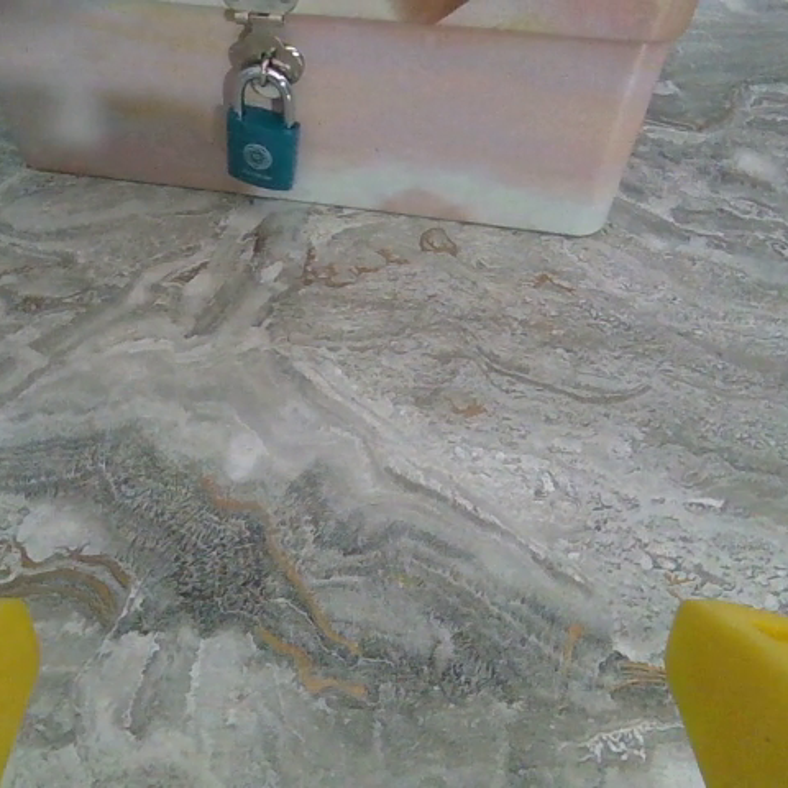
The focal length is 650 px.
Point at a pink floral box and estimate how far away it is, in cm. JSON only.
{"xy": [463, 115], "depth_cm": 20.8}
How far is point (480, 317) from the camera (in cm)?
21.2
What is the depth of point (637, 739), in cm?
13.6
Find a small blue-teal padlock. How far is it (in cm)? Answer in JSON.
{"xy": [261, 140], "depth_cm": 22.1}
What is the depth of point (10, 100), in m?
0.244
